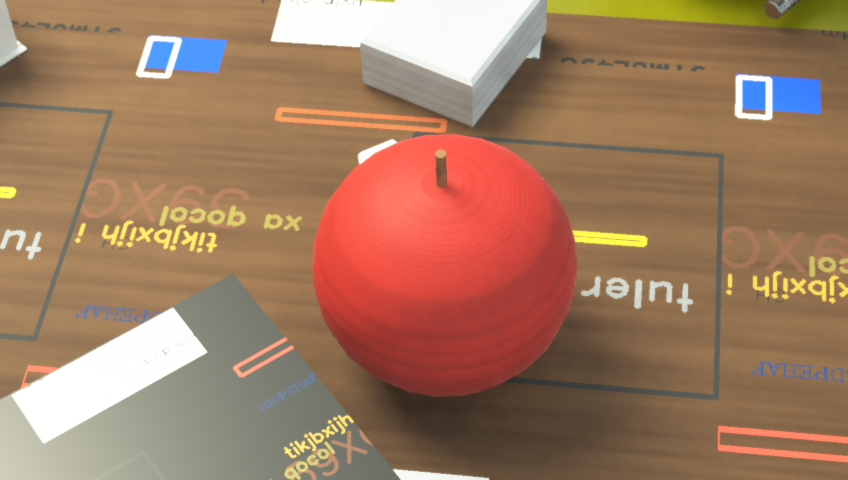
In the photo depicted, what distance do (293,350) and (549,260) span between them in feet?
0.207

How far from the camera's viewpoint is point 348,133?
475 millimetres

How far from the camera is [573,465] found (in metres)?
0.404

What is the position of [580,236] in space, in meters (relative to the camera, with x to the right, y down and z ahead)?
(0.041, -0.001, 0.449)

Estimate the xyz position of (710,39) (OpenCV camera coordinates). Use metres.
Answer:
(0.083, -0.058, 0.495)

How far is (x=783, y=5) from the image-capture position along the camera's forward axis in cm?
49.0

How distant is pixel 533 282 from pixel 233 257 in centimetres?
9.9

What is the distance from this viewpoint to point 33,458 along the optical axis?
14.89 inches

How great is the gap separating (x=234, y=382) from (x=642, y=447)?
0.099 metres

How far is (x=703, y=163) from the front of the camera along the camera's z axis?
464 mm

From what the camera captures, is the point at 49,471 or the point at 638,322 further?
the point at 638,322

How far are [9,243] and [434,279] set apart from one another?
0.137 meters

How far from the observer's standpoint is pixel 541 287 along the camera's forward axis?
0.385 meters

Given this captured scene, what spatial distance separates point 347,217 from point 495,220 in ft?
0.113

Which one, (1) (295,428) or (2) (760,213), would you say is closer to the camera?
(1) (295,428)

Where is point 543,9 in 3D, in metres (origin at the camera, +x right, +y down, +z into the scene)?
(0.034, -0.066, 0.488)

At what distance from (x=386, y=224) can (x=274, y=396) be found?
0.047 meters

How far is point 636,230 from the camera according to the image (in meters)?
0.450

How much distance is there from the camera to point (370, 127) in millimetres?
477

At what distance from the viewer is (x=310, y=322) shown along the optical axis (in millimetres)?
434
